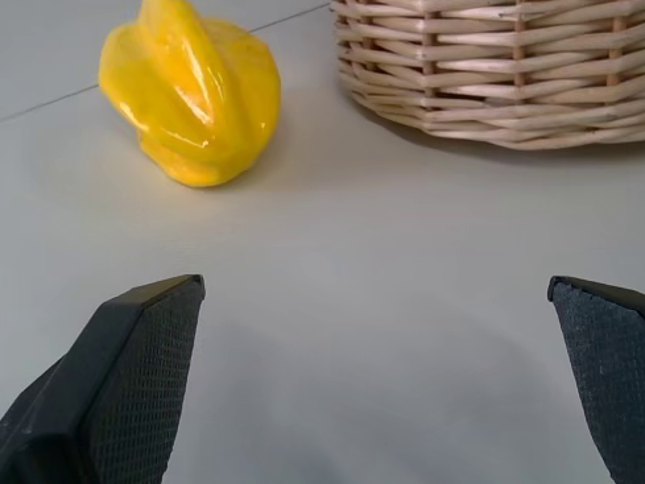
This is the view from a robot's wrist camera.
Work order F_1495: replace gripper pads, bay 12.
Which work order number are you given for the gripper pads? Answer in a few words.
Work order F_1495.
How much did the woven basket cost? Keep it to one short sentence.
I can't tell the basket's price from a photo.
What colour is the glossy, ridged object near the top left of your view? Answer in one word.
Yellow
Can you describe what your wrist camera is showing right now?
I'm looking down at a pale, smooth surface with a thin dark line running across its upper left. A shiny, ridged object that looks like a star fruit sits at the upper left, and part of a woven basket shows at the upper right. The dark, textured fingers of my gripper come in from the lower left and right, with nothing between them.
Please report the distance between the lens and the star fruit at (191,86). No need to be exact.
approximately 20 centimeters
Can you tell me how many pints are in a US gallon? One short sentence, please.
There are eight pints in a US gallon.
